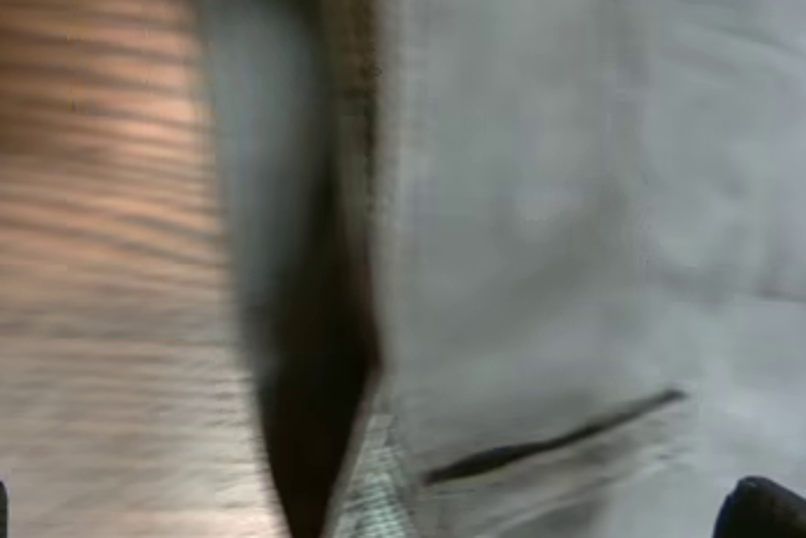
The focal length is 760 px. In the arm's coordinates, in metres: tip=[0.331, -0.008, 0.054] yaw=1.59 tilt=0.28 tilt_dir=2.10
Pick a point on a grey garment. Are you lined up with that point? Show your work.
Grey garment: pixel (737, 267)
Going straight down, the gripper lands at: (284, 300)
Error right in the picture ≈ 0.112 m
Error up in the picture ≈ -0.002 m
Picture right, in the arm's axes = (cos(yaw), sin(yaw)) = (cos(1.59), sin(1.59)) = (-0.019, 1.000)
Picture up, in the arm's axes = (-sin(yaw), cos(yaw)) = (-1.000, -0.019)
Move = error right · picture right + error up · picture up = 0.112 · (-0.019, 1.000) + (-0.002) · (-1.000, -0.019) = (0.000, 0.112) m
New position = tip + move = (0.331, -0.008) + (0.000, 0.112) = (0.331, 0.104) m
Length of the move = √(0.000² + 0.112²) = 0.112 m
Lined up (within 0.02 m)? 0.112 ≥ 0.02, so no
